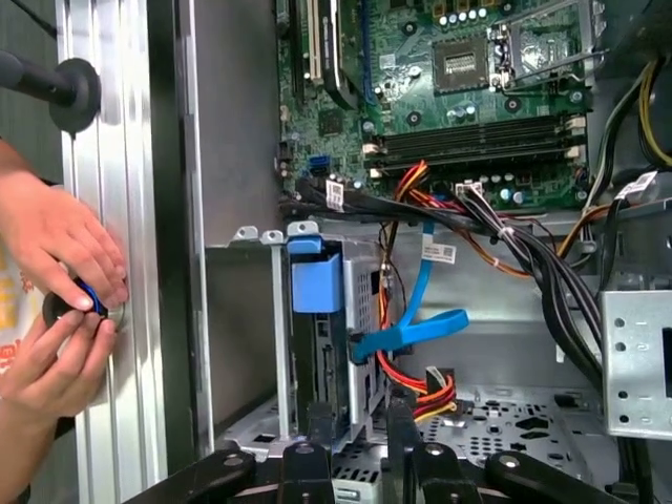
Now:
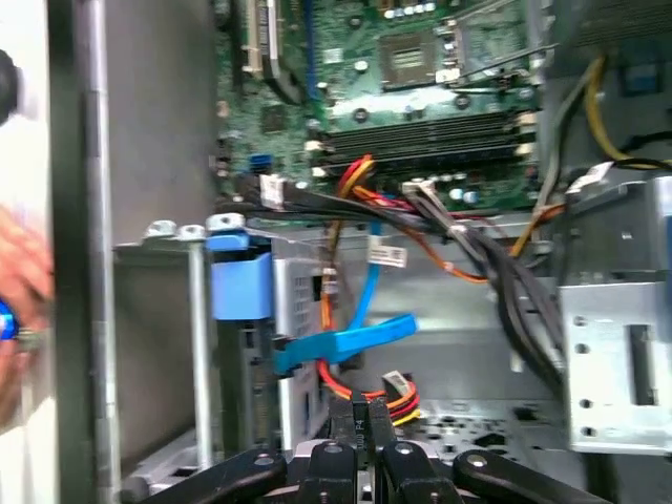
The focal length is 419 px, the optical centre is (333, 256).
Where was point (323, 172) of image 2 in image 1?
[378, 173]
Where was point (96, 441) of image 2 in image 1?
[197, 409]
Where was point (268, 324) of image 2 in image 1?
[338, 317]
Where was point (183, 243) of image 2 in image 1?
[265, 245]
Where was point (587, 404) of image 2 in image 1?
[624, 395]
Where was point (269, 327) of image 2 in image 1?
[339, 319]
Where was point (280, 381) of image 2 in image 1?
[349, 366]
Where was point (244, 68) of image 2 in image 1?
[304, 76]
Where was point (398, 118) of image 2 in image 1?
[450, 120]
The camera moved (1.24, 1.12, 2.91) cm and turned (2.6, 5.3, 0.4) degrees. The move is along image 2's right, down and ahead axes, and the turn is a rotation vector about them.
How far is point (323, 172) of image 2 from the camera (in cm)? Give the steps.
In image 1: (378, 173)
Lens distortion: small
With the camera's turn undone = (378, 173) rotated by (-2.6, -5.3, -0.4) degrees = (338, 193)
Disparity in y = 193 - 172 = 21 px
Pixels from centre = 193 - 256 = -63 px
Depth = (focal length * move down - pixels from centre * move ahead) / disparity = (419 * 1.12 - (-63) * 2.91) / 21 = (469.28 - (-183.33)) / 21 = 652.61 / 21 = 31.1 cm
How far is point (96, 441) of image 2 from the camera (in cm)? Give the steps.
In image 1: (197, 409)
Lens distortion: small
With the camera's turn undone = (197, 409) rotated by (-2.6, -5.3, -0.4) degrees = (151, 438)
Disparity in x = 151 - 96 = 55 px
Pixels from centre = 151 - 333 = -182 px
Depth = (focal length * move right - pixels from centre * move ahead) / disparity = (419 * 1.24 - (-182) * 2.91) / 55 = (519.56 - (-529.62)) / 55 = 1049.18 / 55 = 19.1 cm
